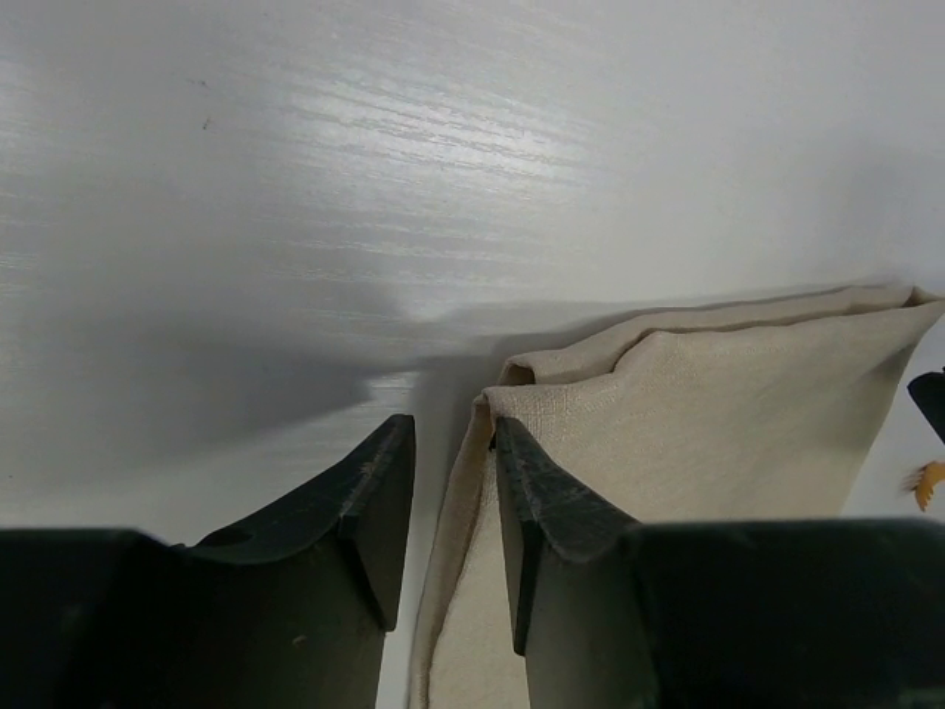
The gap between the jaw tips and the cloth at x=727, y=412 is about 13.6 cm.
